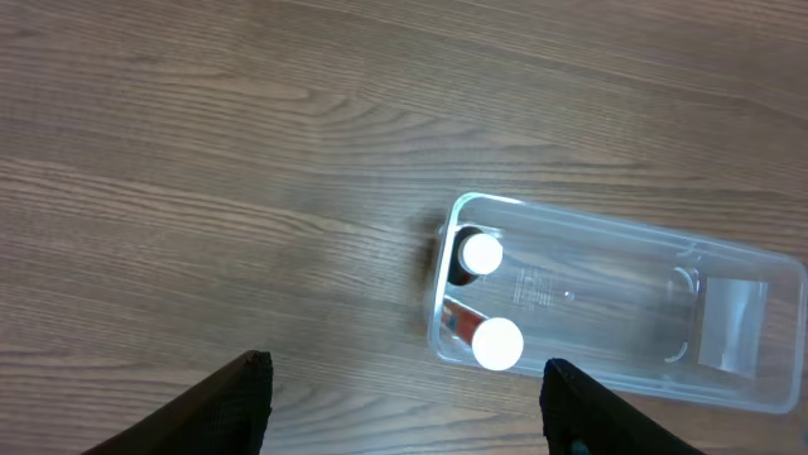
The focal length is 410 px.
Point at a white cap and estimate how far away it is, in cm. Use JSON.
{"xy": [498, 341], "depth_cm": 26.7}
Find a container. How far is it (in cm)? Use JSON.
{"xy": [665, 307], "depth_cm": 43.7}
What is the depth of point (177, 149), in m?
0.388
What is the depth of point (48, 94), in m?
0.377
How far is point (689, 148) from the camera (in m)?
0.457
